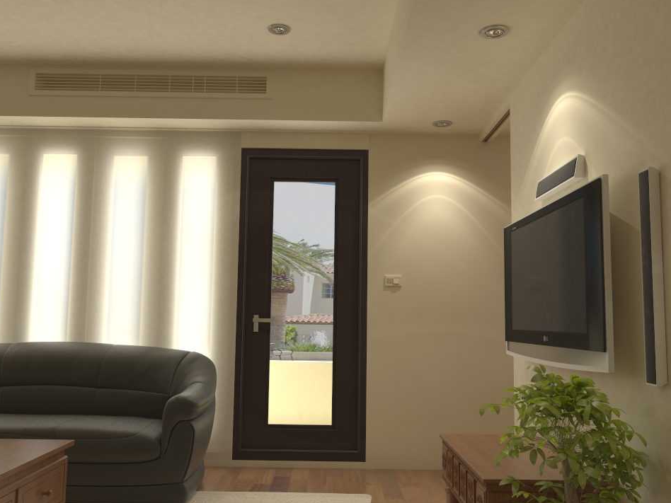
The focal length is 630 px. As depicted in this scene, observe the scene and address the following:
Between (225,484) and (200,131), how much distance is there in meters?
2.66

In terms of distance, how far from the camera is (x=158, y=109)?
15.5 feet

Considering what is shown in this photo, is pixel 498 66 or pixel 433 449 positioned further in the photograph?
pixel 433 449

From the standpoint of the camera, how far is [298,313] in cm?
491

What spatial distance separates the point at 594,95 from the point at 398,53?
123cm

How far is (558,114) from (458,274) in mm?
1902

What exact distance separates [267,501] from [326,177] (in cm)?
245

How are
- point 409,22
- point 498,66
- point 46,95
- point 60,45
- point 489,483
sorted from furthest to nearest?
point 46,95
point 60,45
point 498,66
point 409,22
point 489,483

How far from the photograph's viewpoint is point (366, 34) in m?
4.17

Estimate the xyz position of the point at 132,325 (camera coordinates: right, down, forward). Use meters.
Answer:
(-1.56, 0.57, 4.82)

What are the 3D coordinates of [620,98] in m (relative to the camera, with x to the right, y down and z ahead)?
(1.15, -0.61, 2.53)

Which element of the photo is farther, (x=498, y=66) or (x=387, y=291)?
(x=387, y=291)

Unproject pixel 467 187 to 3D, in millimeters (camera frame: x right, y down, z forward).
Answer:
(1044, -509, 4975)

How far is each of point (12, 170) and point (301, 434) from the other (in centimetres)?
307

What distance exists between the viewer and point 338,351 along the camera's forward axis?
4848 mm

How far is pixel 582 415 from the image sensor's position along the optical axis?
2.16 metres

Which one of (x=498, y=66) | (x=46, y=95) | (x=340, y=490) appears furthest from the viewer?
(x=46, y=95)

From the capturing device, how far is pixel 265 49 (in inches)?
174

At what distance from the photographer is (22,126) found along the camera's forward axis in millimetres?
4944

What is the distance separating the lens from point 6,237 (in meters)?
4.88

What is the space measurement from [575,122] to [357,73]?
7.02ft

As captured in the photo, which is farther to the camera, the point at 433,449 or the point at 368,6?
the point at 433,449

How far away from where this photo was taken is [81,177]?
494cm
